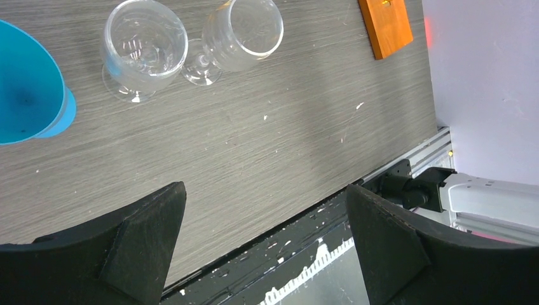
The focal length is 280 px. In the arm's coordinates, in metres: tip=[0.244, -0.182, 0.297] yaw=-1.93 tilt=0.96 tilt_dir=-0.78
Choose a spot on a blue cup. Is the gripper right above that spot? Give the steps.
Blue cup: at (34, 76)
Spot straight below the gripper: (165, 160)
Gap right in the picture ≈ -0.128 m
Gap up in the picture ≈ 0.082 m
Picture right, in the arm's axes = (cos(yaw), sin(yaw)) = (cos(-1.93), sin(-1.93)) = (-0.352, -0.936)
Picture up, in the arm's axes = (-sin(yaw), cos(yaw)) = (0.936, -0.352)
Move = gap right × picture right + gap up × picture up = -0.128 × (-0.352, -0.936) + 0.082 × (0.936, -0.352) = (0.122, 0.091) m
Goal = tip + move = (0.244, -0.182) + (0.122, 0.091) = (0.366, -0.091) m
Distance to move = √(0.122² + 0.091²) = 0.152 m
Lined up (within 0.02 m)? 0.152 ≥ 0.02, so no
